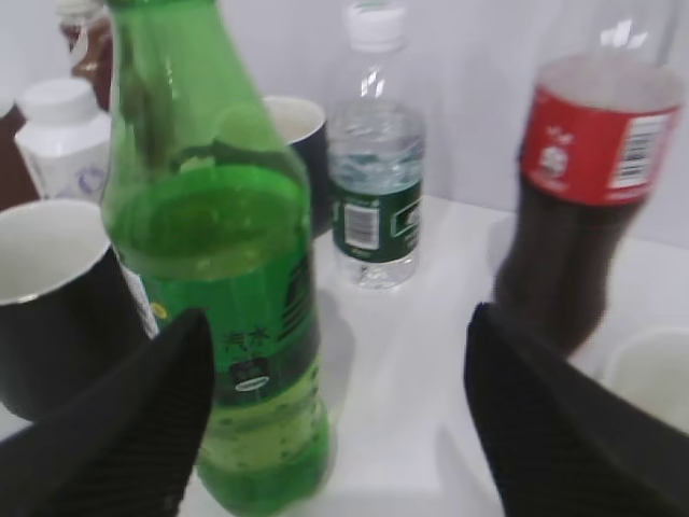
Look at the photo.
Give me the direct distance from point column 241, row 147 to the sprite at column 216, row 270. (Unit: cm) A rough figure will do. 3 centimetres
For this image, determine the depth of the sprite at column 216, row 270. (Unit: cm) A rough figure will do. 14 centimetres
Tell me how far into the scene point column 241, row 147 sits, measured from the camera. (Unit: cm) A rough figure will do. 14 centimetres
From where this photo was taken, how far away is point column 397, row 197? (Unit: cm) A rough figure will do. 30 centimetres
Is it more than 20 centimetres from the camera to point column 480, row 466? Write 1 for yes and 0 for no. 1
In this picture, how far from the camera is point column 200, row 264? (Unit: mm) 139 millimetres
